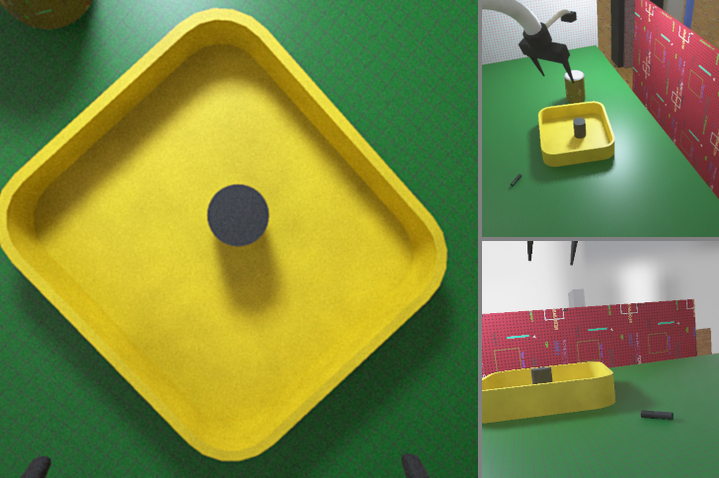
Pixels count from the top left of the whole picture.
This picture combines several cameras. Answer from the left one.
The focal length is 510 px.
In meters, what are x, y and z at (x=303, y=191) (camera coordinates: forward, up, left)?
(0.398, 0.037, -0.050)

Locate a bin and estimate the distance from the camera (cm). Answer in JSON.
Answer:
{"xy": [196, 291], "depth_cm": 39.9}

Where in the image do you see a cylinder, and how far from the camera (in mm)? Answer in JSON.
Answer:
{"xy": [238, 215], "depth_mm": 340}

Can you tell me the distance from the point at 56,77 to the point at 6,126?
0.173 feet

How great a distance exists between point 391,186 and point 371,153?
2.8 cm

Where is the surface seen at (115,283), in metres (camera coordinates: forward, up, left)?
(0.397, -0.034, 0.095)

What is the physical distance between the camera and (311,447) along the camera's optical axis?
41.0 centimetres

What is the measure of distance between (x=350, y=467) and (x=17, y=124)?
0.374 metres

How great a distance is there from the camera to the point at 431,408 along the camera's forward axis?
1.350 feet

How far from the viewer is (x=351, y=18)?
396 mm

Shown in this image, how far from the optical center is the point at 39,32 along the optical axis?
15.37 inches

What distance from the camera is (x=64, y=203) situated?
0.394m

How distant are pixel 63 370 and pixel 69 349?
0.017 metres

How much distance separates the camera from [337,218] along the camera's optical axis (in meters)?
0.399

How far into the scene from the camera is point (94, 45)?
15.43 inches

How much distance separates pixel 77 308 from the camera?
0.358 meters
